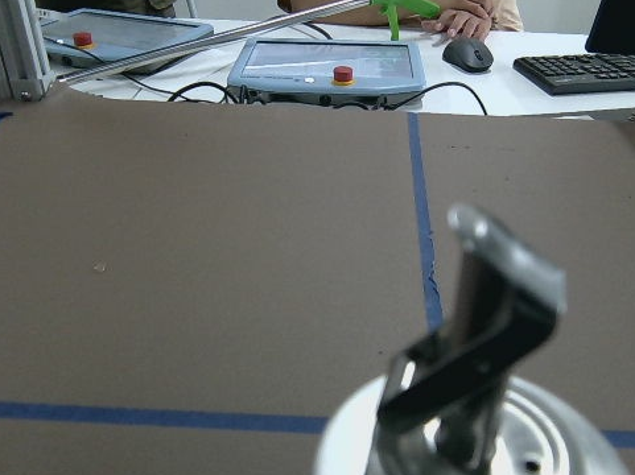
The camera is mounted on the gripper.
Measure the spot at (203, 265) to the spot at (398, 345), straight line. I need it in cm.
14.3 centimeters
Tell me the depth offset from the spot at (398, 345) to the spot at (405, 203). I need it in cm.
12.8 centimeters
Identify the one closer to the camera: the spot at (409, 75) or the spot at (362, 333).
The spot at (362, 333)
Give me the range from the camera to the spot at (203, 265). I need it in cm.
41.2 centimeters
